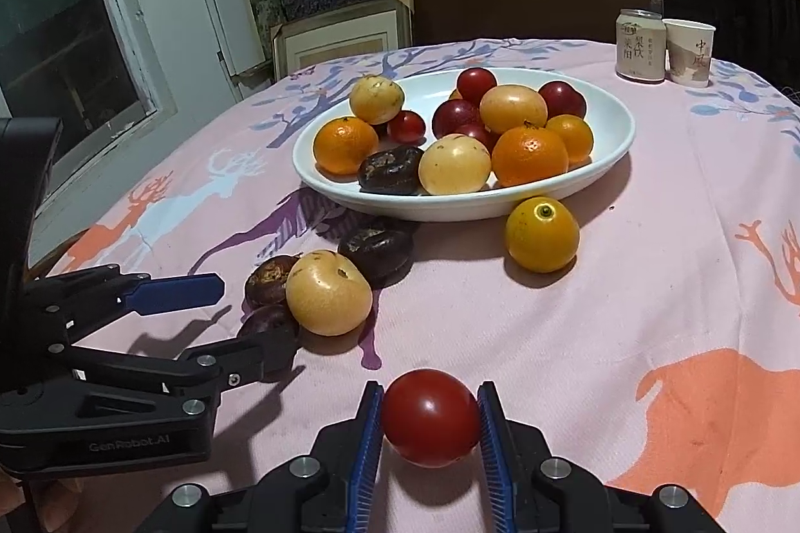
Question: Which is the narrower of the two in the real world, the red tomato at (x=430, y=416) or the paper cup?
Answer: the red tomato

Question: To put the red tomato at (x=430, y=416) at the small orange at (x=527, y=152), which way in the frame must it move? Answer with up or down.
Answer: up

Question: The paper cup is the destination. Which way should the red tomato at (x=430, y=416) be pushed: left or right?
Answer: right

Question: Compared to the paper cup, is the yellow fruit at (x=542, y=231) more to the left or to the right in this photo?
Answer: left

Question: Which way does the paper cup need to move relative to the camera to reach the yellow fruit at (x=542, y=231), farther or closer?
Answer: closer

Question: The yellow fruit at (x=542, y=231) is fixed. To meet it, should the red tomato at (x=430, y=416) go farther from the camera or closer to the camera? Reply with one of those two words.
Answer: farther

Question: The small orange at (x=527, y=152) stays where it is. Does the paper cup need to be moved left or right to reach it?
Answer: left

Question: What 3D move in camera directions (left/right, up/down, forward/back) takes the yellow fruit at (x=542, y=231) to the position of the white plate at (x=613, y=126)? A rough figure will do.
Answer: right: 0.08 m; up: 0.10 m; forward: 0.08 m

